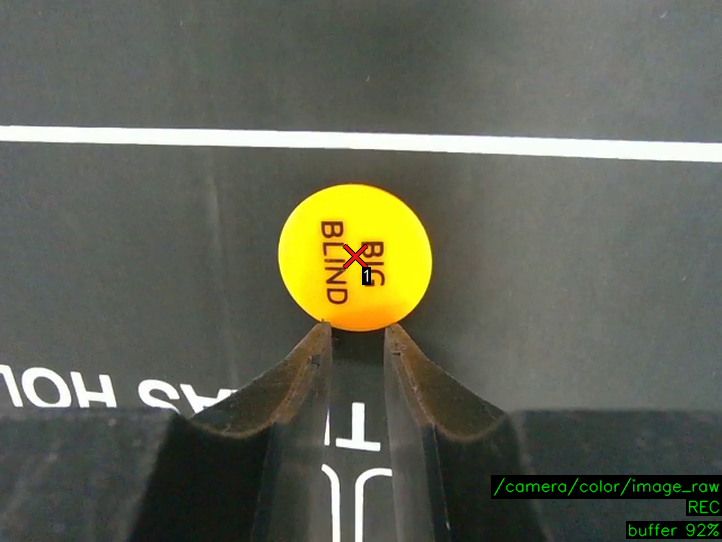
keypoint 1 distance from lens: 14 cm
